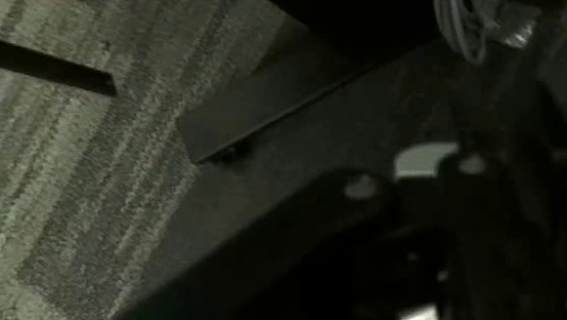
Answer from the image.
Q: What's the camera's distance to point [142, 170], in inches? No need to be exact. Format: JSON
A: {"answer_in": 48}
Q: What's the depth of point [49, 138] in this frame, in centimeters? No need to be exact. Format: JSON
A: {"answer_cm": 131}
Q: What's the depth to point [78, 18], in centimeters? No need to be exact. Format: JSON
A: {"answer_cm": 131}
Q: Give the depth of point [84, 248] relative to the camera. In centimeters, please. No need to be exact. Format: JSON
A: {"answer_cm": 125}
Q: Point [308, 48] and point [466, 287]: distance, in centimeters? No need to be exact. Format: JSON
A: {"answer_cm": 101}
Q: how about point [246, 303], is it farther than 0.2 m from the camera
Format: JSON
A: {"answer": false}
